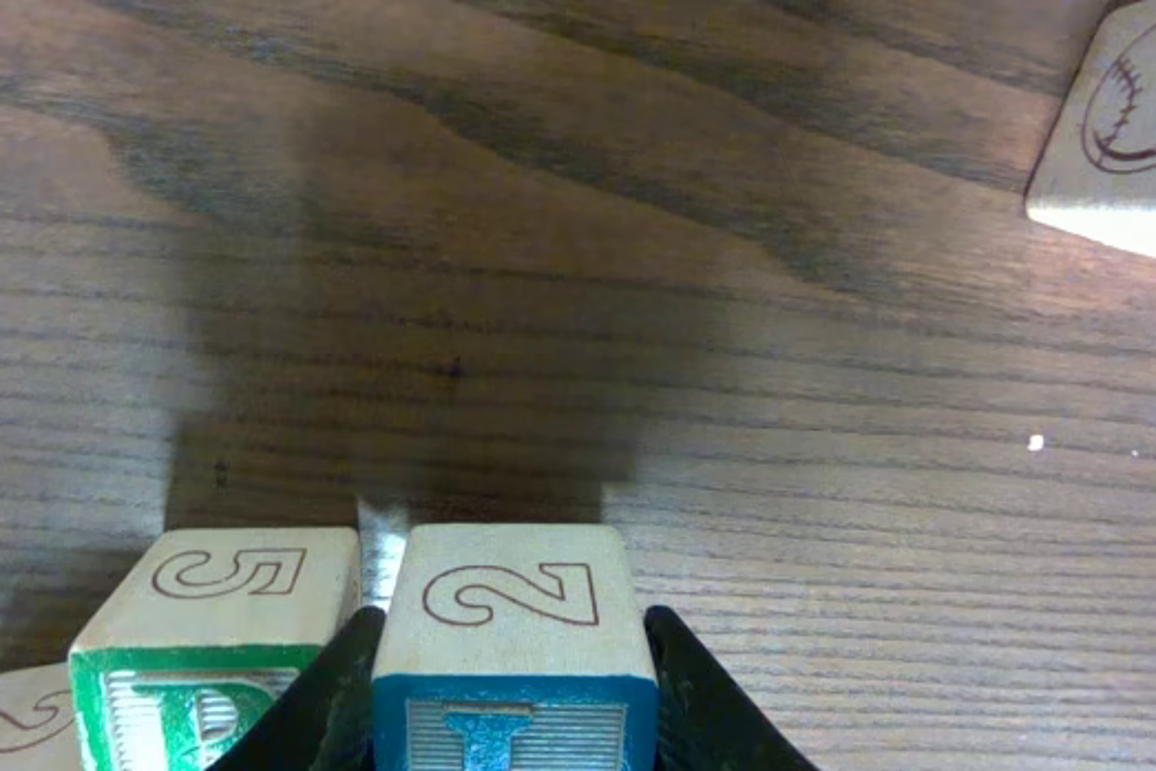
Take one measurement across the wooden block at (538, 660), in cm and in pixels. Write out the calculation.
True size ≈ 2.9 cm
Endpoints: (376, 660), (650, 660)
Size in the image = 650 - 376 = 274 px
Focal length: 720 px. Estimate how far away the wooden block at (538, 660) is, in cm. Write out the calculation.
Depth = focal length * true size / size in the image = 720 * 2.9 / 274 = 7.6 cm
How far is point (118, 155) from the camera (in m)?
0.094
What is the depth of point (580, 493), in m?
0.114
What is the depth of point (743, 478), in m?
0.116
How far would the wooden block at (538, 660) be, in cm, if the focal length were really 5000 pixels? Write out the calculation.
Depth = focal length * true size / size in the image = 5000 * 2.9 / 274 = 52.9 cm
